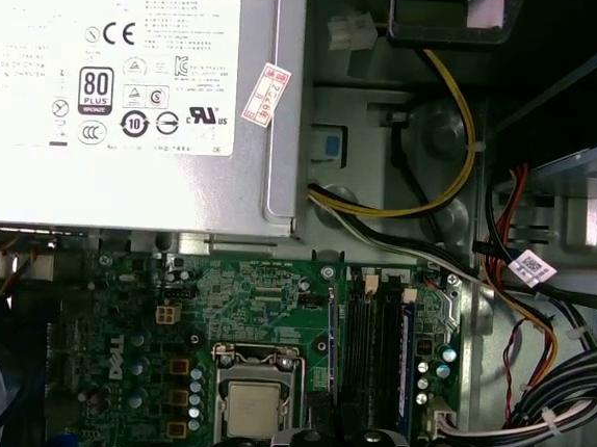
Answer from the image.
[request] A card covers exactly one half of the image, left or right. Which half must it be if the white tag located at (531,269) is showing?
[reply] left
[request] Putting the power supply and the white tag located at (531,269) in a lunchbox without changing their sideways order in the image, on which side does the white tag located at (531,269) end up: left or right?
[reply] right
[request] Considering only the white tag located at (531,269) and the power supply, is the white tag located at (531,269) in the background or the foreground?
[reply] the background
